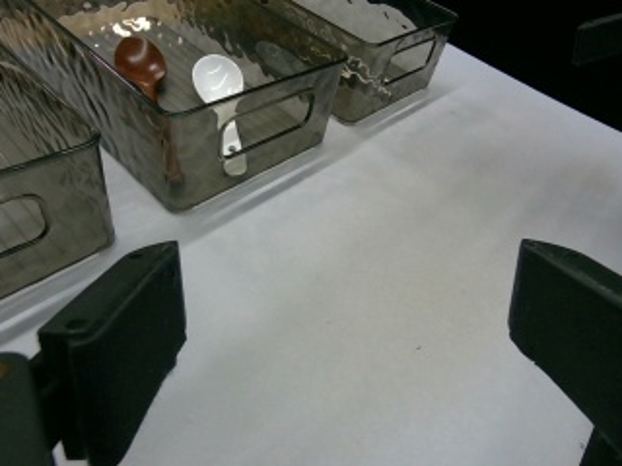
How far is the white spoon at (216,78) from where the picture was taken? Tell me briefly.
The z-distance from the camera to the white spoon at (216,78) is 0.355 meters.

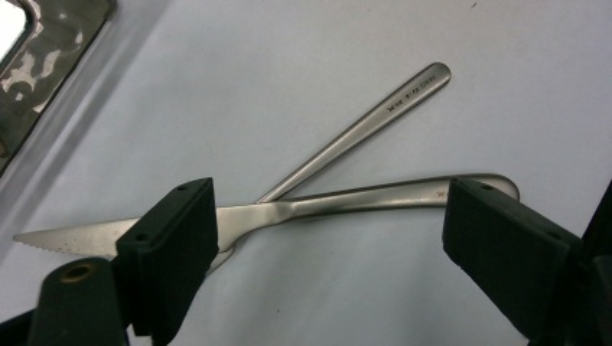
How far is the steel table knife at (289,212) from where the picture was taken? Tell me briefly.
The z-distance from the camera to the steel table knife at (289,212) is 0.149 meters.

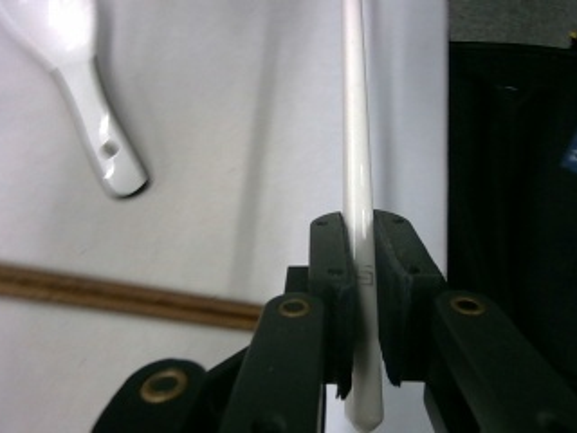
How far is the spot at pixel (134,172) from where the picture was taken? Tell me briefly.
The z-distance from the camera to the spot at pixel (134,172) is 0.175 meters.

